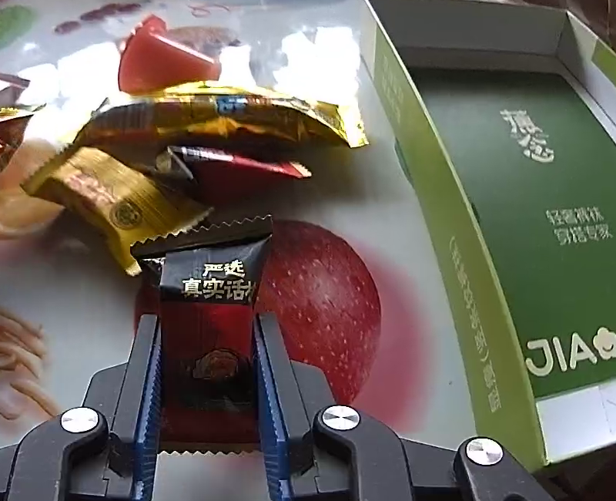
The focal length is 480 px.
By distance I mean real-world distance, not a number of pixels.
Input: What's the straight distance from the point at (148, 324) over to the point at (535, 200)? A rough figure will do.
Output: 17 cm.
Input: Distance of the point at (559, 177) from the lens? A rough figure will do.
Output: 20 cm.
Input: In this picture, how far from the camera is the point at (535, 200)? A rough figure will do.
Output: 19 cm.
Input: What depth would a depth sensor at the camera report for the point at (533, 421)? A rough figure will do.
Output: 10 cm.
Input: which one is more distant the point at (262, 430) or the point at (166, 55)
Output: The point at (166, 55).
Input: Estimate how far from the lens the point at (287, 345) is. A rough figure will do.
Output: 15 cm.
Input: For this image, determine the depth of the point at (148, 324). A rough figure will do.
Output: 11 cm.
